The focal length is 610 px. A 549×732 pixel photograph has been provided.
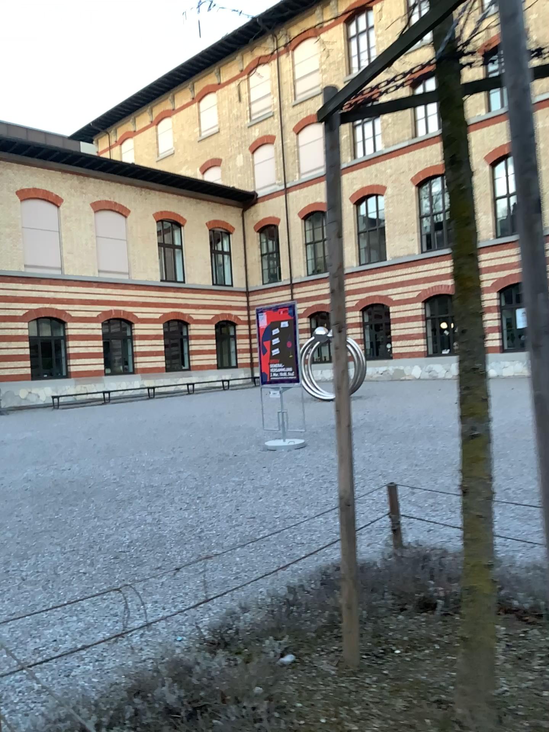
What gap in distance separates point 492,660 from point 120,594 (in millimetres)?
2623

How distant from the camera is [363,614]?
10.3 feet

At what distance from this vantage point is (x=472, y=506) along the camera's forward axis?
220 cm

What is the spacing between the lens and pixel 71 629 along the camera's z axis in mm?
3510

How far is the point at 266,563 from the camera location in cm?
445

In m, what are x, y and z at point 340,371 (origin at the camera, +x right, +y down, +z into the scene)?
(0.28, 0.06, 2.55)

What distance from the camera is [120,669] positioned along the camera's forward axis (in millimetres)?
2816

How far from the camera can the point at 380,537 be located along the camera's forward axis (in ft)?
13.6

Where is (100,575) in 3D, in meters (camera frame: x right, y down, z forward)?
(-1.26, 1.58, 4.43)

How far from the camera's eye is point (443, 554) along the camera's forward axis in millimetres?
3535

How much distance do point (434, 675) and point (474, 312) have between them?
1.59 metres

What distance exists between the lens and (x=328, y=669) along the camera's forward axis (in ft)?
8.60

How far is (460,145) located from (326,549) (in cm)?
293

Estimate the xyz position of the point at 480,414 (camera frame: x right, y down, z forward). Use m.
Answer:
(0.70, 0.19, 2.06)

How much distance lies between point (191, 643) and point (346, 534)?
91 cm

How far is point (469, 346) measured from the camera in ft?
6.84
